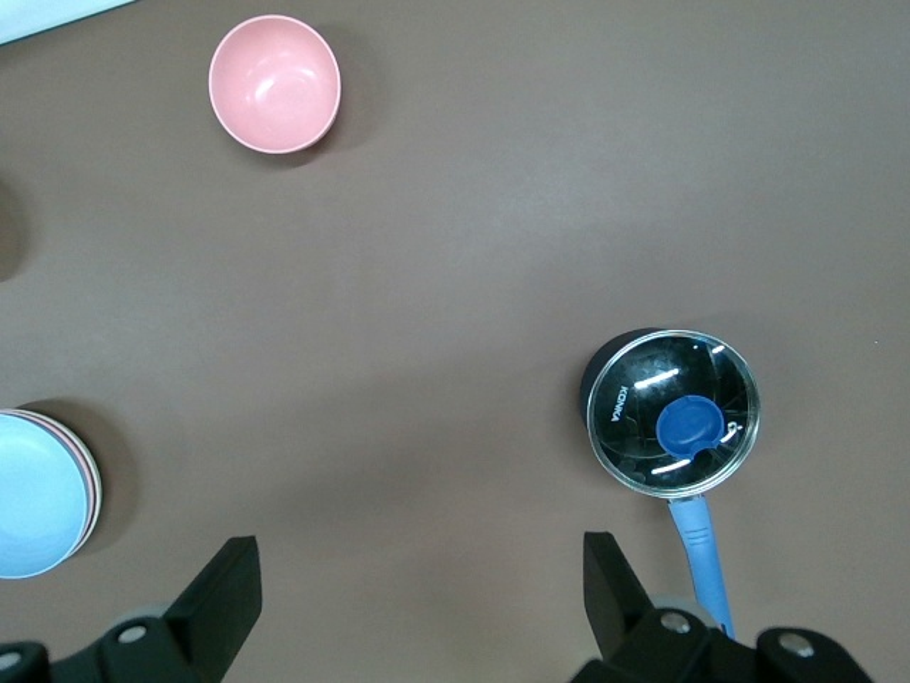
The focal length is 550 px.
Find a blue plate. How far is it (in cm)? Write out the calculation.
Location: (37, 495)
Opposite edges: (44, 430), (44, 571)
Size in the image = 571 - 430 = 141 px
Physical size: about 15.8 cm
Distance = focal length * physical size / size in the image = 550 * 15.8 / 141 = 61.6 cm
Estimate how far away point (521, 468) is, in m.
0.638
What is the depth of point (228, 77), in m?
0.559
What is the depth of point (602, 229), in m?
0.602
